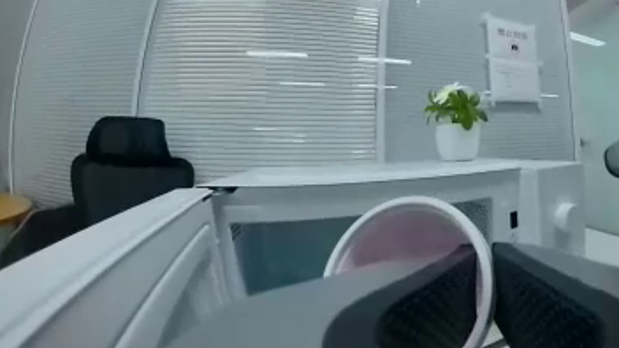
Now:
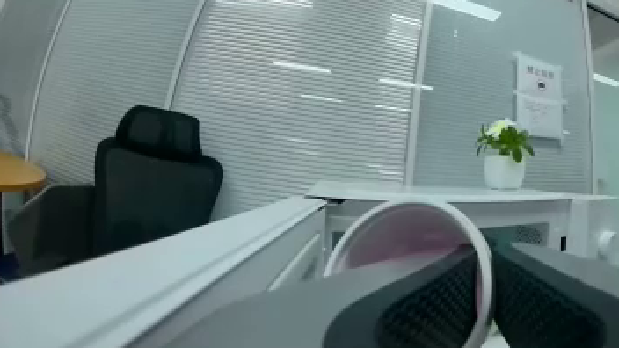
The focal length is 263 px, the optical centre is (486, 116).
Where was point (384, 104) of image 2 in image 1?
[349, 82]
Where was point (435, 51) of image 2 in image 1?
[397, 21]
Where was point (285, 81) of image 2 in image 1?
[249, 70]
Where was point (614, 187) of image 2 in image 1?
[596, 148]
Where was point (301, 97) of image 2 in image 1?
[267, 84]
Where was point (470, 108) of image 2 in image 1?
[438, 77]
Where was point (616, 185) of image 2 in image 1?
[598, 146]
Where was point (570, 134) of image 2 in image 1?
[548, 97]
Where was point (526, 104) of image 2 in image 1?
[499, 68]
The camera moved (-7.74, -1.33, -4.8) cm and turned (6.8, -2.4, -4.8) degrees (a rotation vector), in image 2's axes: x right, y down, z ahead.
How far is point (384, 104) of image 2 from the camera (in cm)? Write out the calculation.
Match in image 1: (349, 82)
Lens distortion: too large to triangulate
Depth by eye ≈ 110.6 cm
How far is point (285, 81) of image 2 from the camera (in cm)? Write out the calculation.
Match in image 1: (249, 70)
Lens distortion: too large to triangulate
Depth by eye ≈ 93.4 cm
